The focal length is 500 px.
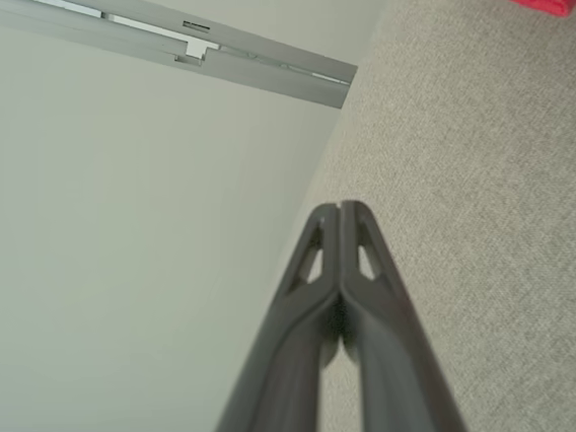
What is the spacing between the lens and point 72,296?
0.69 m

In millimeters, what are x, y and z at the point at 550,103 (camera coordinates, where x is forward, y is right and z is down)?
(174, 96, -41)

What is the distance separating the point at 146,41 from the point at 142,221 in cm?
23.3

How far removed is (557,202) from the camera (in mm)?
166

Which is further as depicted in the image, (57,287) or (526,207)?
(57,287)

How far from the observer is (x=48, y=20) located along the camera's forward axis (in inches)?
19.53

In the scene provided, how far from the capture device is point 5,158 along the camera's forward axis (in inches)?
22.65

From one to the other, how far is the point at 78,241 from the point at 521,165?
58.0cm

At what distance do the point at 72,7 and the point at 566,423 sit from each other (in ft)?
1.74

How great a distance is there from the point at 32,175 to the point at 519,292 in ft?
1.84

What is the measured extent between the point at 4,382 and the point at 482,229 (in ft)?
2.62

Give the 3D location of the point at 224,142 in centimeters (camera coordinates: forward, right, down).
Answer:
(62.7, -7.8, -9.2)

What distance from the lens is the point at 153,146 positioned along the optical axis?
1.936 feet

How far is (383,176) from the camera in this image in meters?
0.29

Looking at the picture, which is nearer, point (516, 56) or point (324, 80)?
point (516, 56)

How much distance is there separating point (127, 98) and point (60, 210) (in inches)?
6.57

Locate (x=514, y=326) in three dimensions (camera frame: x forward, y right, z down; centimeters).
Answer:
(17.8, 8.2, 4.0)

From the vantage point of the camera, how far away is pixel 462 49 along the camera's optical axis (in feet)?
0.77

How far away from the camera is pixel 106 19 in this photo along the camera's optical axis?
0.51 meters

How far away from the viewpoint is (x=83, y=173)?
0.60 meters

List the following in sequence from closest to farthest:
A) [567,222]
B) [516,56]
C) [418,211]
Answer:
[567,222] → [516,56] → [418,211]

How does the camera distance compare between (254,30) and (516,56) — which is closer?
(516,56)

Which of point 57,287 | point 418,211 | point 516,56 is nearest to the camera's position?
point 516,56
